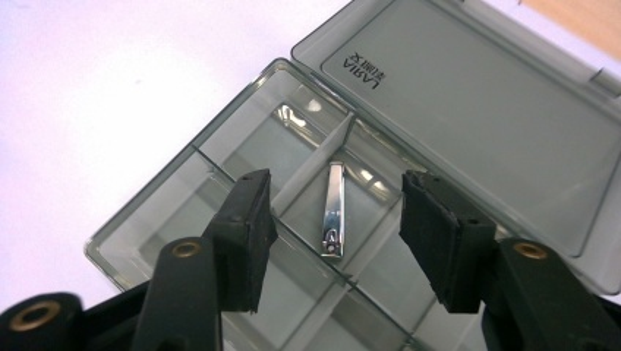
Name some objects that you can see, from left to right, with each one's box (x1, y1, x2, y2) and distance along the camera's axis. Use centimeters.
- clear plastic compartment box: [86, 0, 621, 350]; 19.8 cm
- silver nail clipper: [322, 161, 344, 259]; 17.8 cm

